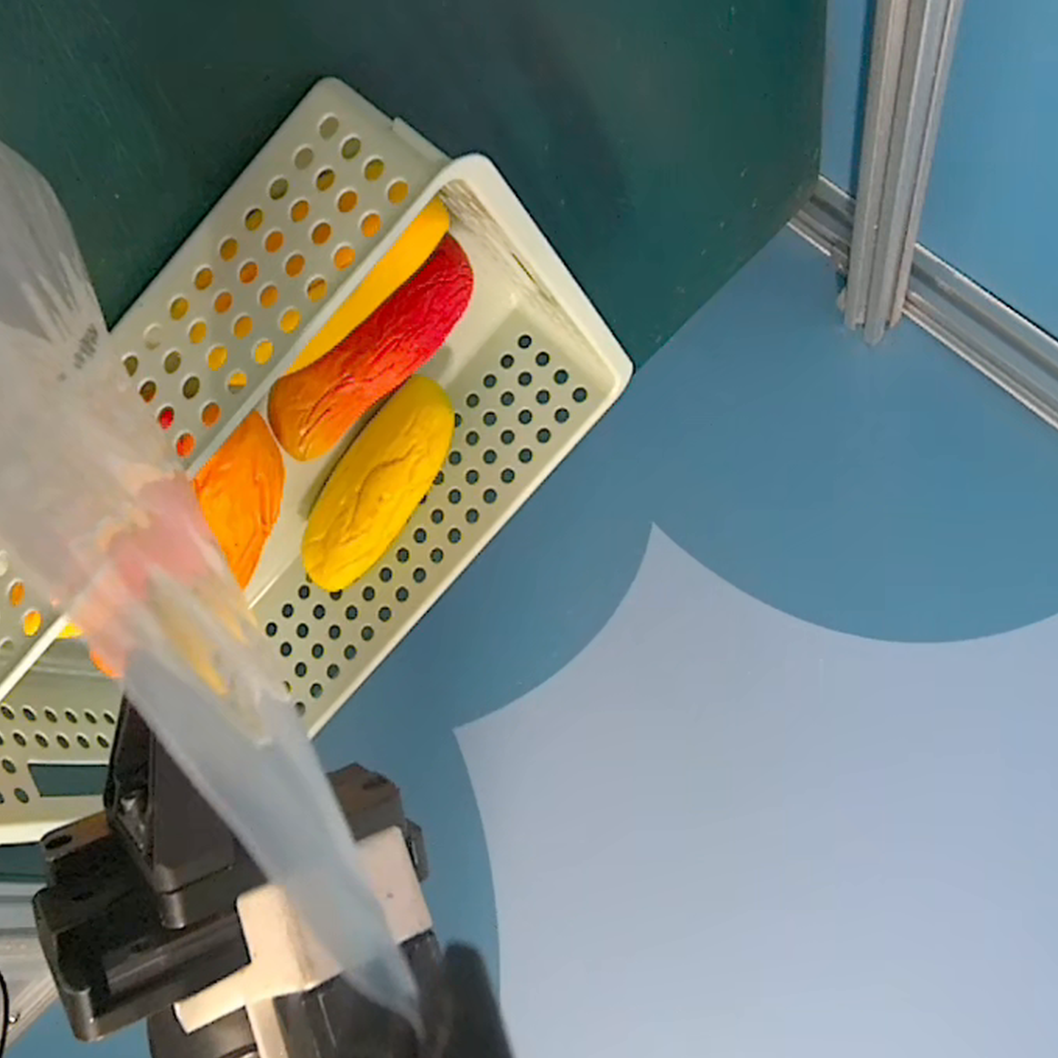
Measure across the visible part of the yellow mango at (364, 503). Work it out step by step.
Physical size ~ 11.9 cm
Edges: (311, 582), (443, 389)
Size in the image = sqrt((443 - 311)**2 + (582 - 389)**2) = 234 px
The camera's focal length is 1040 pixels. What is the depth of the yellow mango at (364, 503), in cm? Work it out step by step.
Distance from the camera = focal length * physical size / size in the image = 1040 * 11.9 / 234 = 52.9 cm
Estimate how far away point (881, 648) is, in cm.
68.6
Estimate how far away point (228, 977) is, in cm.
28.2
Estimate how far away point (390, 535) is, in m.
0.564
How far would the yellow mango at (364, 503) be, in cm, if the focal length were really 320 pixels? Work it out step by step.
Distance from the camera = focal length * physical size / size in the image = 320 * 11.9 / 234 = 16.3 cm
